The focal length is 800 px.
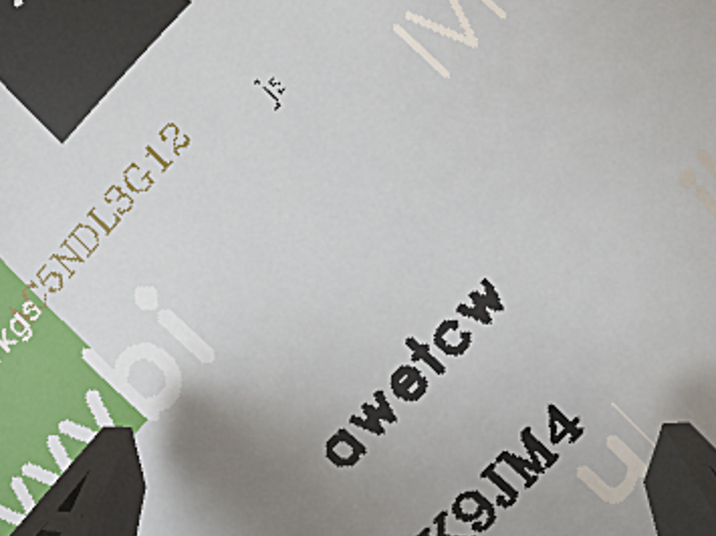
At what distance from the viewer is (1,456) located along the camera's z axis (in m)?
0.10

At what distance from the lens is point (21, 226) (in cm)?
10.2

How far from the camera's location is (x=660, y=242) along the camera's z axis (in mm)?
106

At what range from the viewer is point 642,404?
108 millimetres

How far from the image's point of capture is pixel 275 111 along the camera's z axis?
0.334 ft

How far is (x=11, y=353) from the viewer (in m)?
0.10
